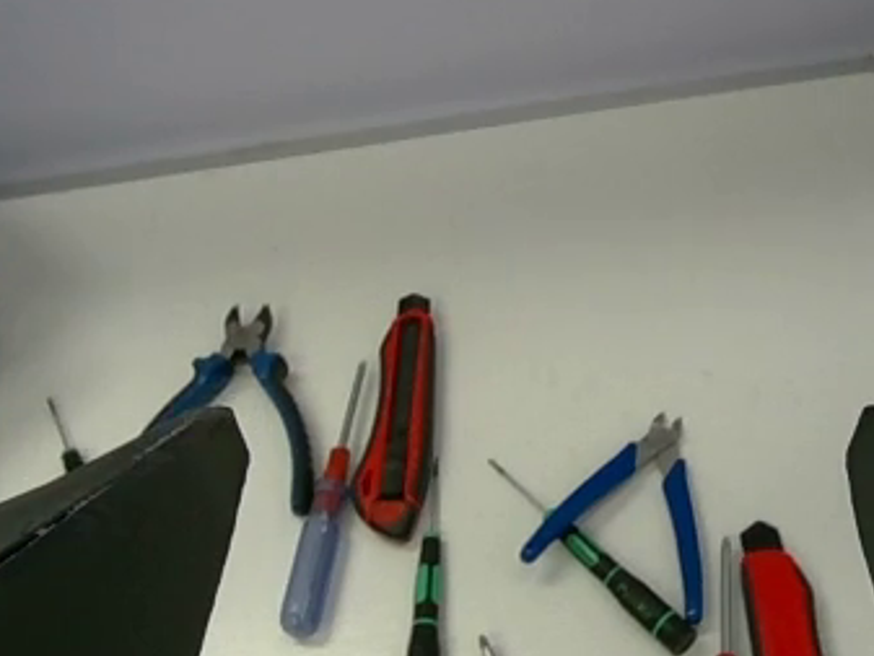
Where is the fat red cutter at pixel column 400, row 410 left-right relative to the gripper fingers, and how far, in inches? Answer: Roughly 3.0 inches left for the fat red cutter at pixel column 400, row 410.
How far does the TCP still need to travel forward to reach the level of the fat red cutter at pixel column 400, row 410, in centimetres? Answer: 23.6 centimetres or so.
